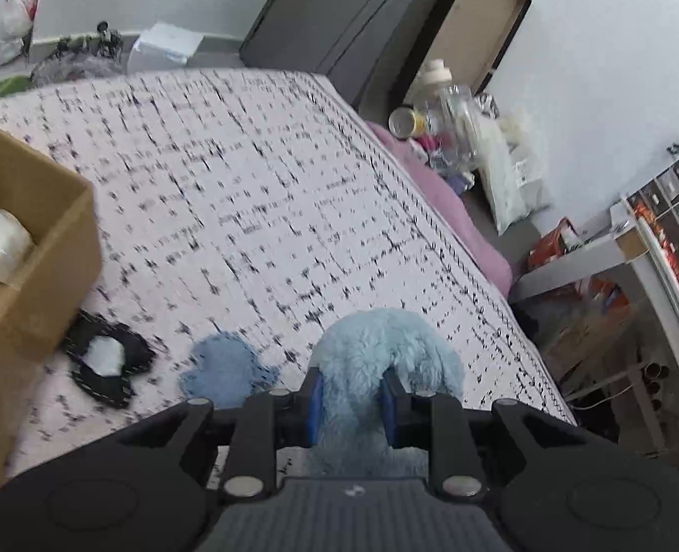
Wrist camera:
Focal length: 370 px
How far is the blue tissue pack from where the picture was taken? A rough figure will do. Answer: not in this picture
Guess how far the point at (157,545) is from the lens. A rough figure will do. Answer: approx. 4 cm
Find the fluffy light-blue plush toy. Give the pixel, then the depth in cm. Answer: (388,355), 14 cm
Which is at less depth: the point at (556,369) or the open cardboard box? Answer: the open cardboard box
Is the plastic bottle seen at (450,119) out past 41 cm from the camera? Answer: yes
